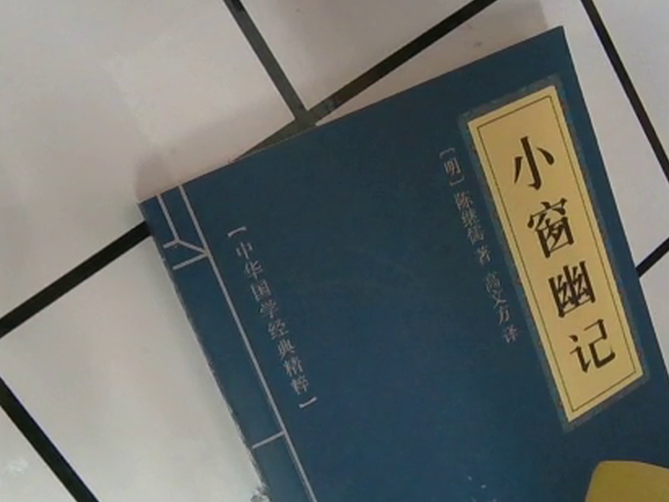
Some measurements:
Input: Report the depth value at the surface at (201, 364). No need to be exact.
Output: approximately 6 inches
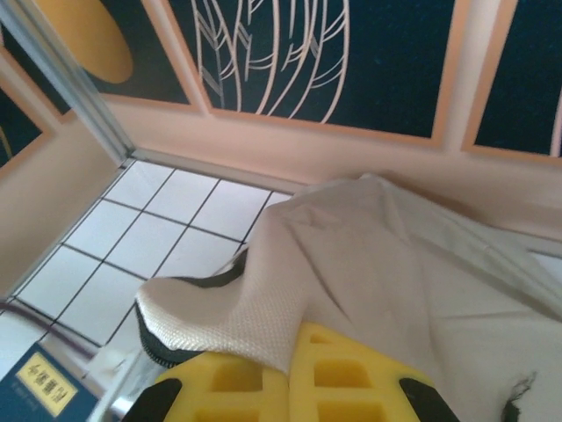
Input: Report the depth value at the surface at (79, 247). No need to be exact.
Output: approximately 22 inches
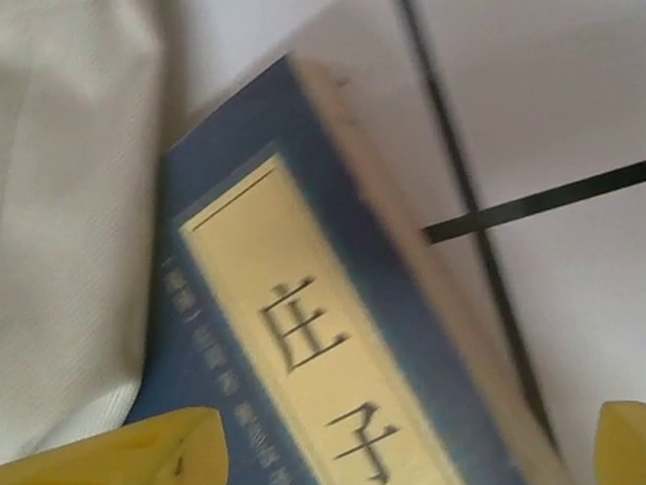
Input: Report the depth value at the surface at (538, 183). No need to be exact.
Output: approximately 5 inches
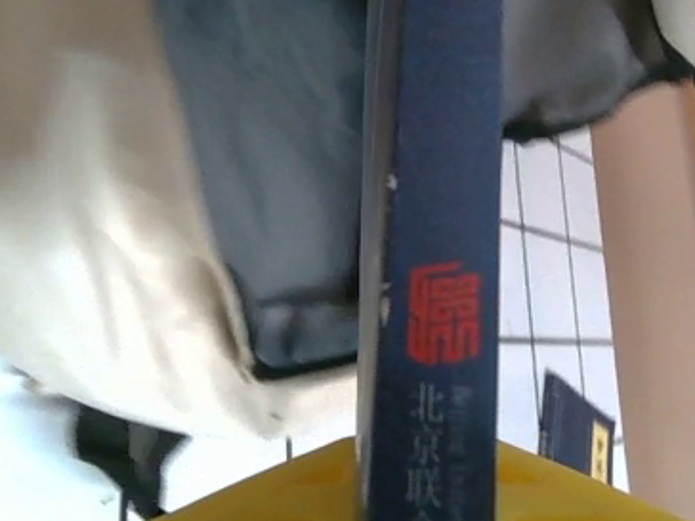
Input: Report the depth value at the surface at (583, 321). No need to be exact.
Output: approximately 29 inches
